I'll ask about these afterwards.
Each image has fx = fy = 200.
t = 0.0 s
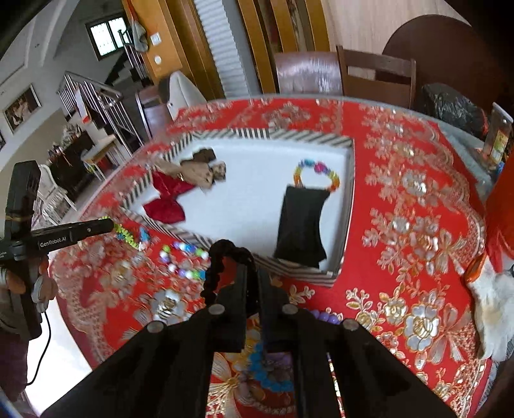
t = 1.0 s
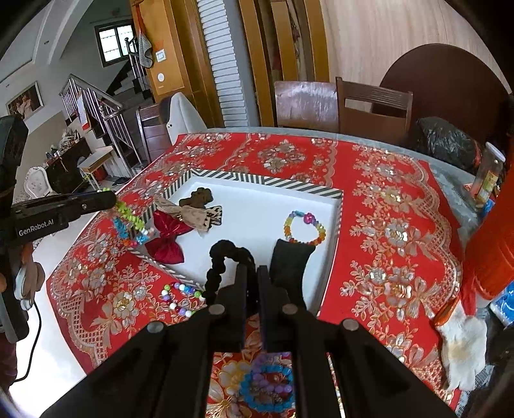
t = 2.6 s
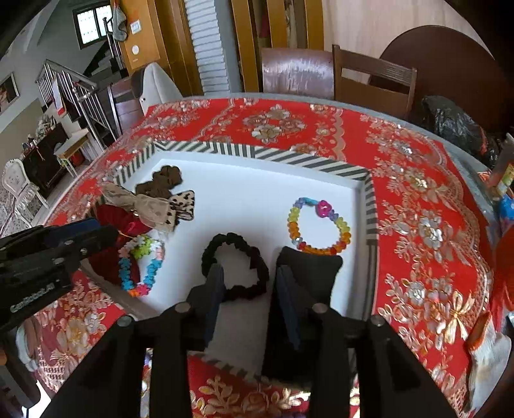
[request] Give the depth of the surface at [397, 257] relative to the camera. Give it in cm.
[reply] 16.3 centimetres.
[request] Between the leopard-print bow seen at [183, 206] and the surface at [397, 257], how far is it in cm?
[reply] 25.2 centimetres.
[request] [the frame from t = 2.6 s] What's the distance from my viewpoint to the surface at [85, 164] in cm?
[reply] 210.2 centimetres.
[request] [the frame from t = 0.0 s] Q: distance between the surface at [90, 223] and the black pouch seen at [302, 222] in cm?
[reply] 24.2 centimetres.
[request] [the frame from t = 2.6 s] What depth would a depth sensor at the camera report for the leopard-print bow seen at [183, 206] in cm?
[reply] 22.8 centimetres.
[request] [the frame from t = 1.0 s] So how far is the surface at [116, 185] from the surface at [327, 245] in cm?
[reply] 278.5 centimetres.
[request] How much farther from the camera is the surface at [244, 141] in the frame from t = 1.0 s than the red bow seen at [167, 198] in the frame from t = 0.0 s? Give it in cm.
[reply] 29.4 centimetres.
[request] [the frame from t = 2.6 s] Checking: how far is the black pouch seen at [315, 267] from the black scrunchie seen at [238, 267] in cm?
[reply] 7.1 centimetres.
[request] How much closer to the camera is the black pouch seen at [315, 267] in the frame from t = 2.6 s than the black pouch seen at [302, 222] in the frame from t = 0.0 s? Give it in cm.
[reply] 4.6 centimetres.
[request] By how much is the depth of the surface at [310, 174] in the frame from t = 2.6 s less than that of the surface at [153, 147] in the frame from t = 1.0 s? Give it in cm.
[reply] 89.6 centimetres.
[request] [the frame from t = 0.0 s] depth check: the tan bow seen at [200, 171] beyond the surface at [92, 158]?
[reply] No.
